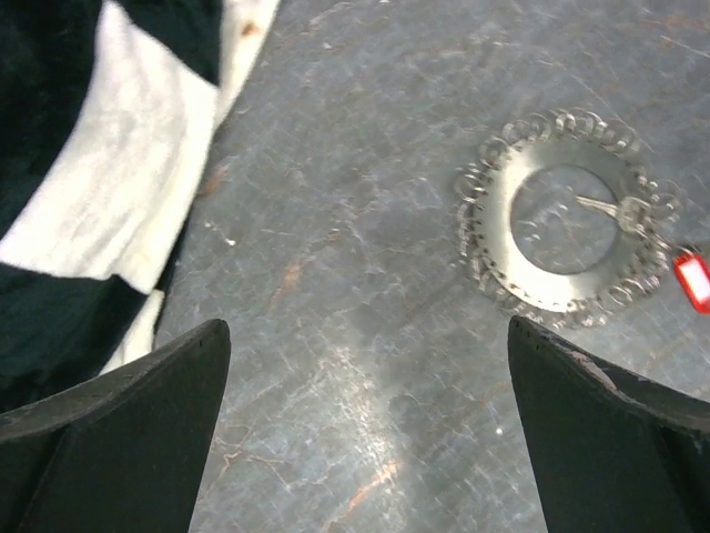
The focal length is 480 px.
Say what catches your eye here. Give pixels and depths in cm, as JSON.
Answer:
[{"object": "black-and-white checkered cloth", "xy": [28, 167], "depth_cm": 25.9}, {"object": "red tag", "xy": [696, 280], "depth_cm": 35.2}]

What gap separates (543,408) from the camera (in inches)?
4.62

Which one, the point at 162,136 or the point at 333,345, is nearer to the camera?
the point at 162,136

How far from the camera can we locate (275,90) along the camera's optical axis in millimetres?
394

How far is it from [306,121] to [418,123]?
90mm

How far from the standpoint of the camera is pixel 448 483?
36.1 centimetres

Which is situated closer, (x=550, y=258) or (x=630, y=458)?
(x=630, y=458)

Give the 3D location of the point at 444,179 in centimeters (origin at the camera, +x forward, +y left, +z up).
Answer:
(37.6, -7.1, 6.9)

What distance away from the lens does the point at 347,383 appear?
373 millimetres

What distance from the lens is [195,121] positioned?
1.164 feet

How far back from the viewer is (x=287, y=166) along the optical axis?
389 millimetres

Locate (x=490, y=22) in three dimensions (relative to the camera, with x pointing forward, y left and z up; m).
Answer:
(0.381, -0.109, 0.196)

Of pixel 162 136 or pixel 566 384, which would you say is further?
pixel 162 136

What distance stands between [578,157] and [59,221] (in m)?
0.362

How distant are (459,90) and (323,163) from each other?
0.124 metres

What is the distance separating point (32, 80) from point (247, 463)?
0.291 meters

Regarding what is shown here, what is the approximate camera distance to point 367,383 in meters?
0.371

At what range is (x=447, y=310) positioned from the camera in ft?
1.211
